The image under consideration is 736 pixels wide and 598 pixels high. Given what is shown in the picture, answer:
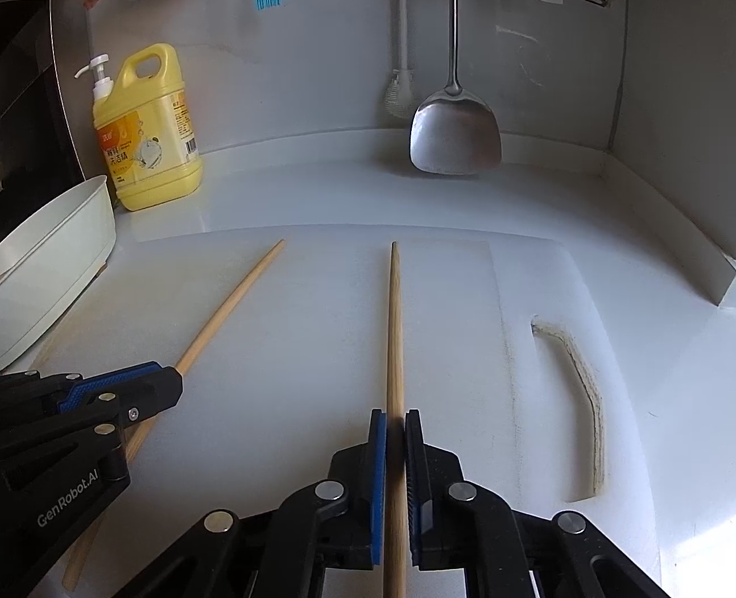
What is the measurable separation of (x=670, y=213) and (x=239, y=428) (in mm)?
398

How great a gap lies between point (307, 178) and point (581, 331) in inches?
12.73

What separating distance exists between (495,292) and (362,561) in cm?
15.9

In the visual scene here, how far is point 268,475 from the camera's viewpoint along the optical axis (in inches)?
4.58

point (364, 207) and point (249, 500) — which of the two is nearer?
point (249, 500)

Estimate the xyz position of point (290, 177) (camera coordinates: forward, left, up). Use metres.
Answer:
(0.394, 0.093, 0.146)

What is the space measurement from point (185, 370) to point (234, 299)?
0.053m

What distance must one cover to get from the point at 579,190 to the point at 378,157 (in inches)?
9.66

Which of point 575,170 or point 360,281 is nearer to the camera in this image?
point 360,281

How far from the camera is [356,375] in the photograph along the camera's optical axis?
0.493 ft

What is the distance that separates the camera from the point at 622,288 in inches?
7.90

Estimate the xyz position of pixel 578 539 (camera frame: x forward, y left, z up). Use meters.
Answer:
(0.049, -0.042, -0.048)

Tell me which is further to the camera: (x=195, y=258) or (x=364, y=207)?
(x=364, y=207)

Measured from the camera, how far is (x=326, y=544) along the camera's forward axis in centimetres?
6.0

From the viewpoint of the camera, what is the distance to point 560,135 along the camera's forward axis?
37.2 centimetres

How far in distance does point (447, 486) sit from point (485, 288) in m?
0.136

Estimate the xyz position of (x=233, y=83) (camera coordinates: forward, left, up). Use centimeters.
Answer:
(37.9, 18.2, 29.2)

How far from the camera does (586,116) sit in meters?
0.347

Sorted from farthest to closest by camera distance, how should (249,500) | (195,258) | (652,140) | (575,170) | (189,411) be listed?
(575,170), (652,140), (195,258), (189,411), (249,500)

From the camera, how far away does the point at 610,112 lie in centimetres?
33.4

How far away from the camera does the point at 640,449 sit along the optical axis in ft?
0.348

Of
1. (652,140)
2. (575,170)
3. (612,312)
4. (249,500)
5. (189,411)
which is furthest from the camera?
(575,170)

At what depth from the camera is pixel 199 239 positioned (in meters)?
0.273
